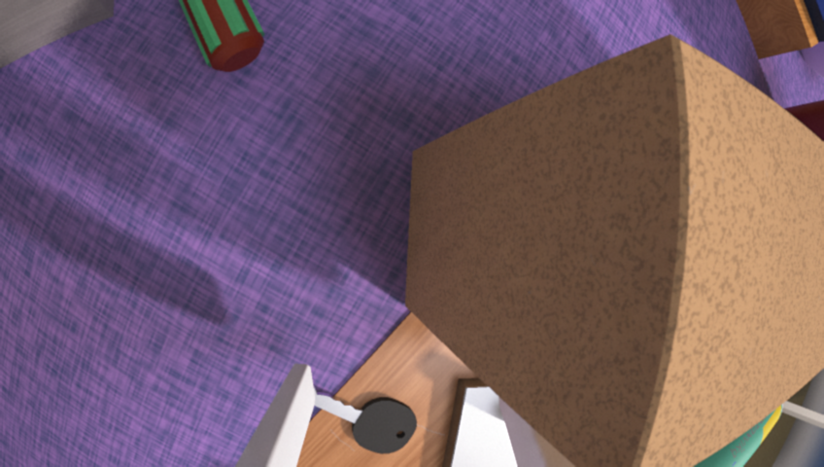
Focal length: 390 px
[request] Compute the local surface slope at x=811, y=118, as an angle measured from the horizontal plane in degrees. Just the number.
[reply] 87
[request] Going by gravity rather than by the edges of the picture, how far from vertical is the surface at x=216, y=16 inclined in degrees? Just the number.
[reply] 82
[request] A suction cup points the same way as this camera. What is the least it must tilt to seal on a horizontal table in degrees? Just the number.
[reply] 16
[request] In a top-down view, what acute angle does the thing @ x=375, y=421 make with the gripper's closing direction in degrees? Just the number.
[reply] 32
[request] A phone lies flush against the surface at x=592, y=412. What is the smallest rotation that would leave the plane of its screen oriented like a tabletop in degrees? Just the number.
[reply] 90
